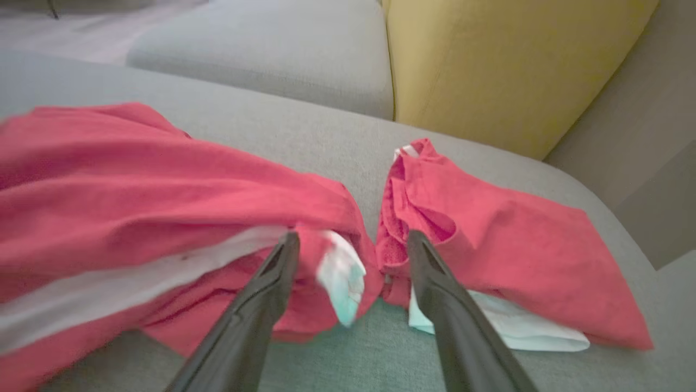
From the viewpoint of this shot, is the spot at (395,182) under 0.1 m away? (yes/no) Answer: no
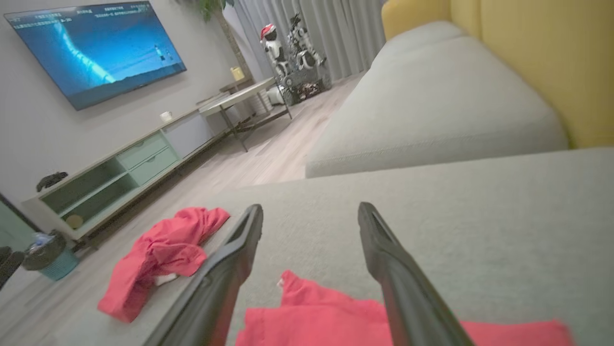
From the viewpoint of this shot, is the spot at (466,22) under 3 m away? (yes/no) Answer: yes
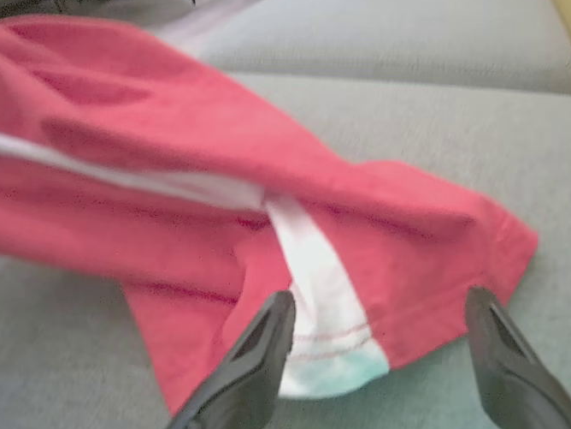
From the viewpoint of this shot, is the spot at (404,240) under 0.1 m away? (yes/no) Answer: no
